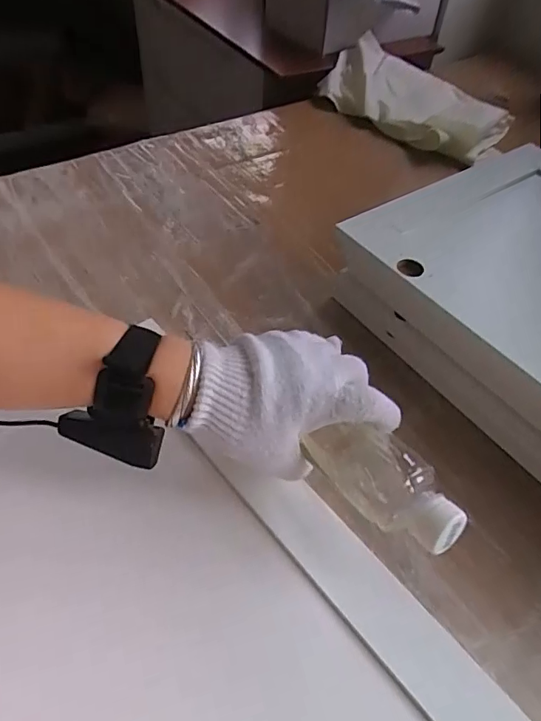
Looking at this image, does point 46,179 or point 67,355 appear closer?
point 67,355

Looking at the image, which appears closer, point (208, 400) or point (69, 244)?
point (208, 400)

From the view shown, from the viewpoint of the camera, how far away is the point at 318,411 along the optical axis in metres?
0.336

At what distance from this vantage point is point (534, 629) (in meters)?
0.369

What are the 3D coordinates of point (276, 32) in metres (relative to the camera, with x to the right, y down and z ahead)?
(0.013, -0.671, 1.016)

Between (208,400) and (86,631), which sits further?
(86,631)

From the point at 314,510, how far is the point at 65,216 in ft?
1.733

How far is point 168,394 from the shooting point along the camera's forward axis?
1.065 ft

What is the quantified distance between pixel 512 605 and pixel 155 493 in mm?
292

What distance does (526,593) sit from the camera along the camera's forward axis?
388 millimetres

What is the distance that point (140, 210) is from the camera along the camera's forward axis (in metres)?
0.698

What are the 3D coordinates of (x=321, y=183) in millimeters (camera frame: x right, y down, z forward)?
(77, -266, 748)

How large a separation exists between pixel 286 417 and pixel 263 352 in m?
0.050

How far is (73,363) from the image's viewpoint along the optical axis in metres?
0.307

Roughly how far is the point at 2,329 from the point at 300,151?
0.635m

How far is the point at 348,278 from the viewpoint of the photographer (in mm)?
565

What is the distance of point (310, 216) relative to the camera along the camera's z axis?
2.296 ft

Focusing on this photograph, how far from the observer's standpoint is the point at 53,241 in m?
0.654

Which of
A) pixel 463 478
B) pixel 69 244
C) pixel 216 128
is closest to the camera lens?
pixel 463 478

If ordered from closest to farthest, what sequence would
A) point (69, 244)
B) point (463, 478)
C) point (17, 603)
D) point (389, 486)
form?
point (389, 486), point (17, 603), point (463, 478), point (69, 244)

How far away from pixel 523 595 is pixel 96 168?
733mm

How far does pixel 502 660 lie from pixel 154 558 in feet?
0.878

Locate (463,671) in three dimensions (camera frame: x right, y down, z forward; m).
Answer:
(0.135, 0.219, 0.349)
